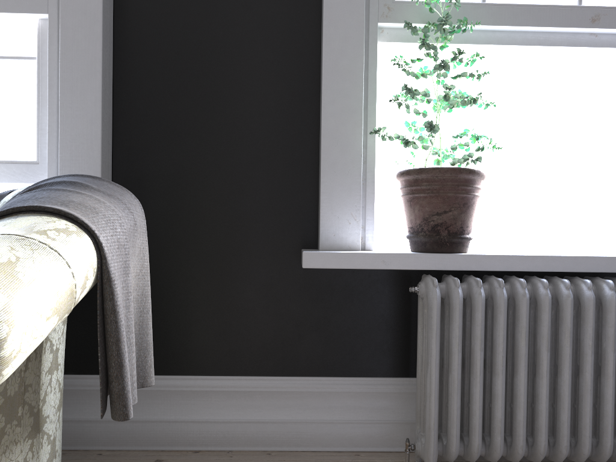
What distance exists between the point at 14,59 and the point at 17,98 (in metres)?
0.17

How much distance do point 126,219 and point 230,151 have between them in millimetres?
1195

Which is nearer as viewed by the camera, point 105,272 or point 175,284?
point 105,272

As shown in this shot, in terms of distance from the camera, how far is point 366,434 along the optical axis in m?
2.41

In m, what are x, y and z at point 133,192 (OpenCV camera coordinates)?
(-0.79, -0.22, 2.41)

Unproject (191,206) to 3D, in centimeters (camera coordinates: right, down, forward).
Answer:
(-53, -16, 241)

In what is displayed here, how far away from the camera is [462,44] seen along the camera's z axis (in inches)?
93.7

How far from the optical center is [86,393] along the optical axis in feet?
7.86

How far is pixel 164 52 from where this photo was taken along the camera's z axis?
240 centimetres

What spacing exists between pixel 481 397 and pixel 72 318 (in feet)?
5.87

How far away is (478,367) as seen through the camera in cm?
207

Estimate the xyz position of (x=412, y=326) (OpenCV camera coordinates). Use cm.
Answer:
(48, 39, 245)

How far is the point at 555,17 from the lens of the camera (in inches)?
91.7

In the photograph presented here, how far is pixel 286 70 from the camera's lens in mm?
2412

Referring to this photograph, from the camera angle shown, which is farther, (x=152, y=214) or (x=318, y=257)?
(x=152, y=214)

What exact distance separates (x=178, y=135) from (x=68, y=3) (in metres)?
0.69

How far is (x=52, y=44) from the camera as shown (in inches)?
89.6

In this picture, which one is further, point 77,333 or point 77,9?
point 77,333

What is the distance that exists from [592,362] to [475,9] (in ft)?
5.08

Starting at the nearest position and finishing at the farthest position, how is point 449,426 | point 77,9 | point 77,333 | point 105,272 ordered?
point 105,272
point 449,426
point 77,9
point 77,333

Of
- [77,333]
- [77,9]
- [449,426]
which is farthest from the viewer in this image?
[77,333]

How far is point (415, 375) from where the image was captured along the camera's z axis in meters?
2.46

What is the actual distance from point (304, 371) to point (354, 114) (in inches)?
46.1
